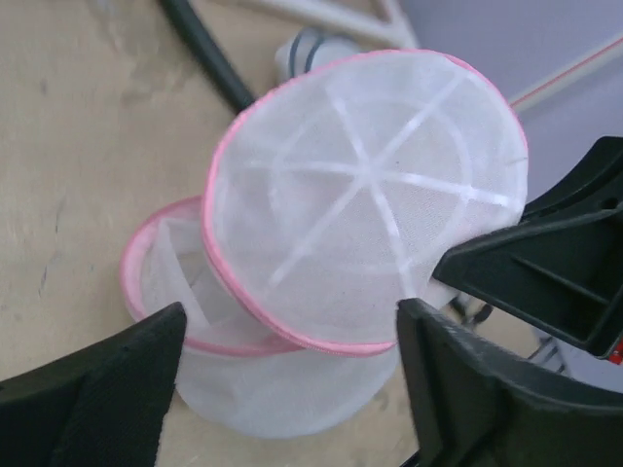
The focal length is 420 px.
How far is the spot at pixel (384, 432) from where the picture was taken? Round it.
39 centimetres
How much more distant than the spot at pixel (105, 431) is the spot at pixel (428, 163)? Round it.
9 centimetres
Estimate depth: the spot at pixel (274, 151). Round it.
19 centimetres
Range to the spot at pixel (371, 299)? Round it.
18 centimetres
